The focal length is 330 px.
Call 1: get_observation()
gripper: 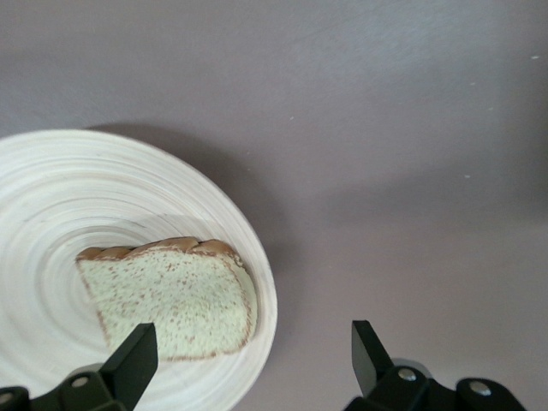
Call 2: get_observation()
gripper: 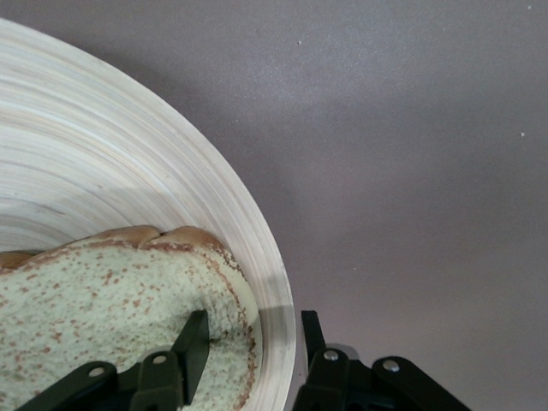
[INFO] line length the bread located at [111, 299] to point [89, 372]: 4.3 centimetres
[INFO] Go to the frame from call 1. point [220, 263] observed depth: 25.6 centimetres
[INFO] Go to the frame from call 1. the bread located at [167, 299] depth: 26.8 centimetres
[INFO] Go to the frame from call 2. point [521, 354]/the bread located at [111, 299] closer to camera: the bread located at [111, 299]
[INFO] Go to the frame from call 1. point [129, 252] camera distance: 26.9 centimetres
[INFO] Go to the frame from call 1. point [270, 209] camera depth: 29.4 centimetres
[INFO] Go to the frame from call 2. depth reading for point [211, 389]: 15.8 centimetres
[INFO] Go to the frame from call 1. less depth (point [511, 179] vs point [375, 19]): point [375, 19]
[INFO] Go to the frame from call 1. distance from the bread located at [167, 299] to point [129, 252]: 5.0 centimetres
